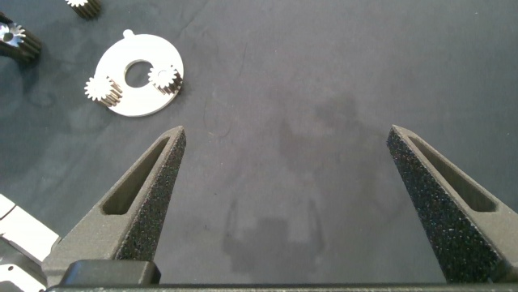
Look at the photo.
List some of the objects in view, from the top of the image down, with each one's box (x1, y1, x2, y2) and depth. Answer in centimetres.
white plastic part: [96, 29, 184, 117]; 42.0 cm
small metal gear: [148, 66, 183, 95]; 37.6 cm
small metal gear: [85, 77, 122, 107]; 37.5 cm
white plastic part: [0, 195, 61, 264]; 36.1 cm

